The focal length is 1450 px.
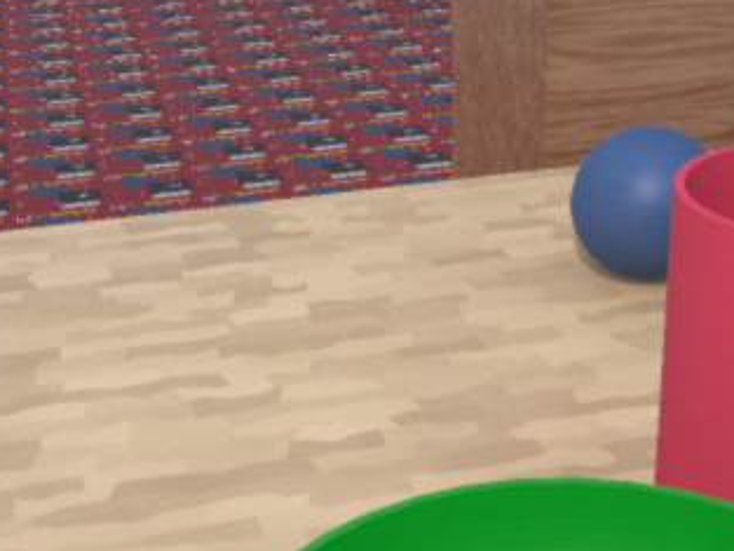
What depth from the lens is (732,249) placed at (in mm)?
403

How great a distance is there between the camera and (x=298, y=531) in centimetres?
46.7

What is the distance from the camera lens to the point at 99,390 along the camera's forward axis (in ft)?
1.841

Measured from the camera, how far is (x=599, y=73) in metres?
1.561

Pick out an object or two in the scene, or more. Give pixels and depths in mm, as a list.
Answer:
- ball (631,198): 601 mm

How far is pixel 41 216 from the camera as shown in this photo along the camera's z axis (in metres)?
2.490
